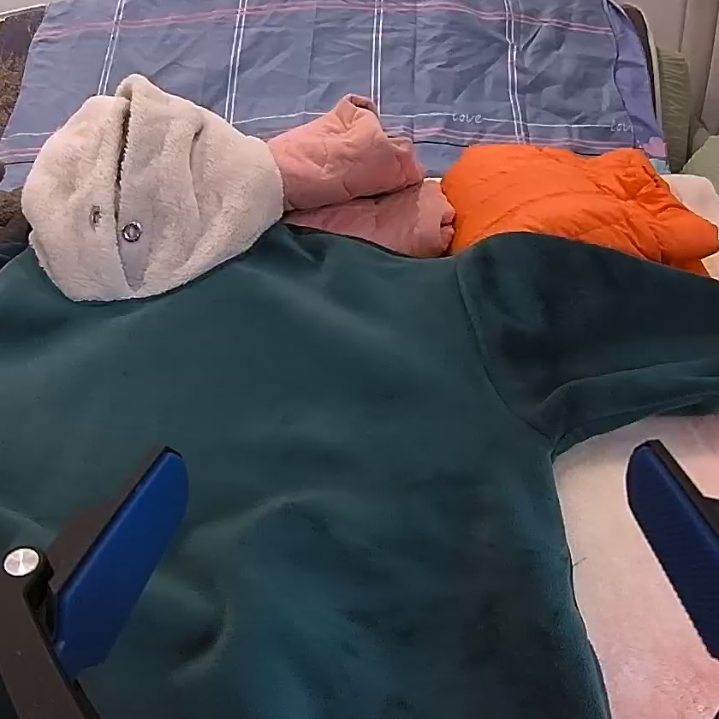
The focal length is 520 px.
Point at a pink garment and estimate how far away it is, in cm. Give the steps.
Pixel: (334, 159)
Opposite edges: (280, 167), (392, 137)
Size in pixels = √((392 − 280)² + (167 − 137)²) = 116 px
True size ≈ 9.7 cm
Distance from the camera = focal length × true size ÷ size in pixels = 520 × 9.7 ÷ 116 = 43.5 cm
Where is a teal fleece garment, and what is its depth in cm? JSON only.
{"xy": [353, 658], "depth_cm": 16.8}
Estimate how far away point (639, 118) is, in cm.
109.3
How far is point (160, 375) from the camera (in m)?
0.296
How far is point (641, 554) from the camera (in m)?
0.217
